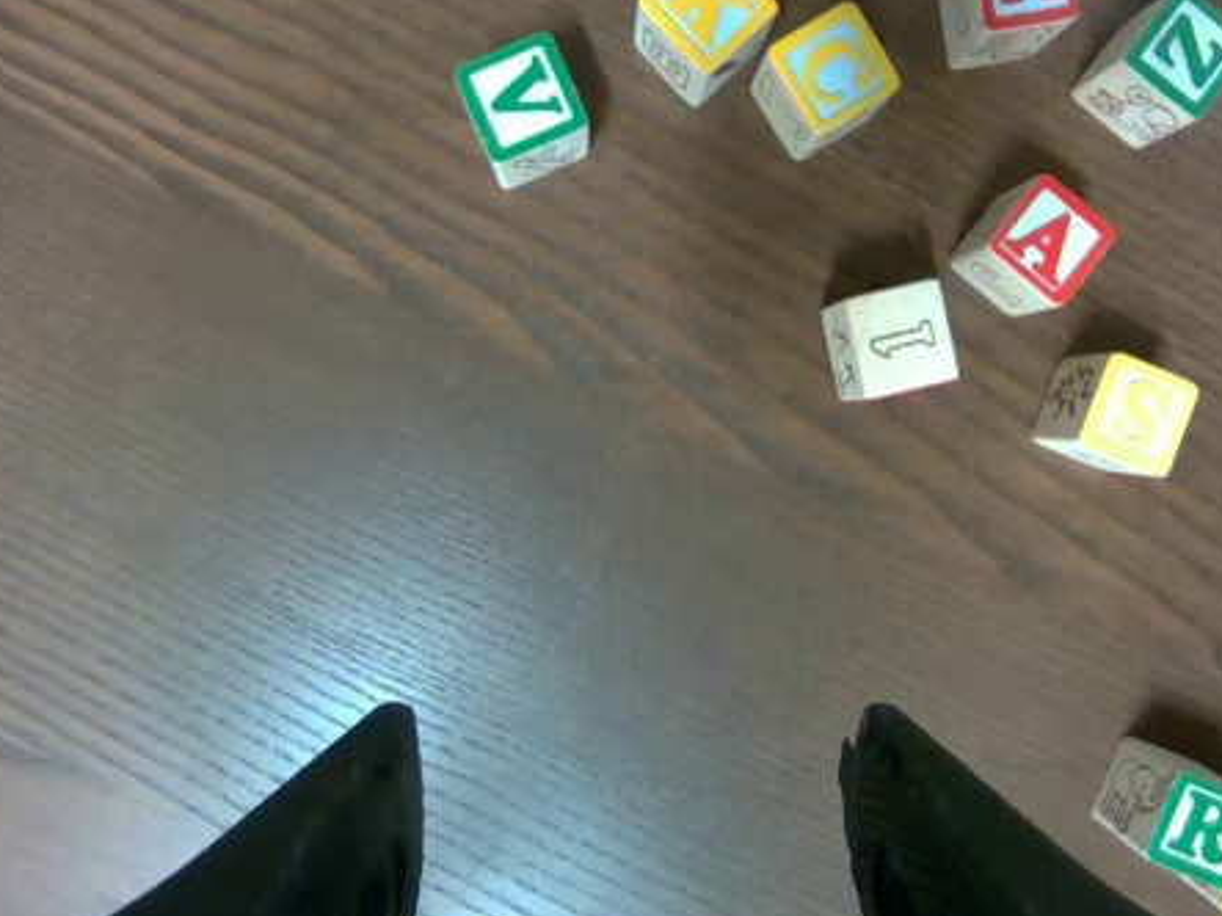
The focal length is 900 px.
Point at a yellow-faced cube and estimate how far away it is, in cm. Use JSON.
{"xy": [1113, 420], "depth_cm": 26.5}
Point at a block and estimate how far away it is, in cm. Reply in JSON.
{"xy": [1162, 70], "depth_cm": 26.2}
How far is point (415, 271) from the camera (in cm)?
28.5
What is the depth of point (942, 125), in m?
0.290
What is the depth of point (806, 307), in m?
0.290
